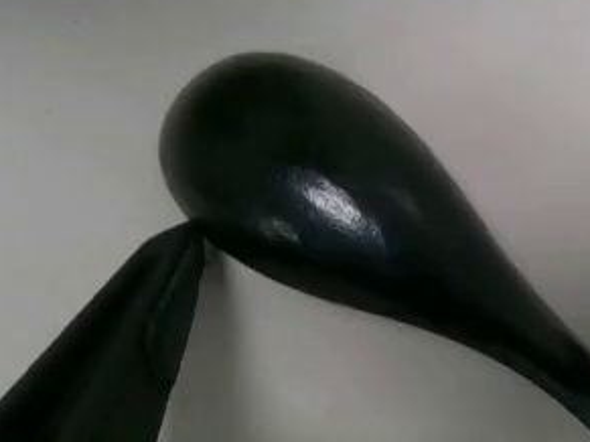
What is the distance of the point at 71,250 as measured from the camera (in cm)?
13.9

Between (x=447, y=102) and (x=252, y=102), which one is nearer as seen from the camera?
(x=252, y=102)

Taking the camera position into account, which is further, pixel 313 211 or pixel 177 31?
pixel 177 31

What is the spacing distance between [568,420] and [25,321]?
0.363 ft

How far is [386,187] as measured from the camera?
0.107m

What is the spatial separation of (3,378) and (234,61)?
0.246 feet

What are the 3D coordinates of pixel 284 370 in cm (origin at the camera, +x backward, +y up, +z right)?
(-13.3, -3.0, -0.2)

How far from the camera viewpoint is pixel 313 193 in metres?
0.107

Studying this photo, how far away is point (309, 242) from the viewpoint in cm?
10.7

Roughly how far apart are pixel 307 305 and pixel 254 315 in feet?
0.035

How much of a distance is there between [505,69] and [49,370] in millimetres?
106

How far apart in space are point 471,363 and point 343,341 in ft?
0.088

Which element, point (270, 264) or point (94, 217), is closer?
point (270, 264)

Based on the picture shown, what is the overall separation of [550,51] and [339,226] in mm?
72

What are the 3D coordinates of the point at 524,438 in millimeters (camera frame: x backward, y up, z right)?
(-128, -45, 47)

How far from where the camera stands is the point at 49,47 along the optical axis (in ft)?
0.479

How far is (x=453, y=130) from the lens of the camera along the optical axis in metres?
0.140

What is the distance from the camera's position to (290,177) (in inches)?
4.25

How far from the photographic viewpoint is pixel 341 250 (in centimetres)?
10.6

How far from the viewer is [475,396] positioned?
0.130 meters

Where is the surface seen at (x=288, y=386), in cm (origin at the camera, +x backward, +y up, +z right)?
(-13.3, -3.3, -0.1)
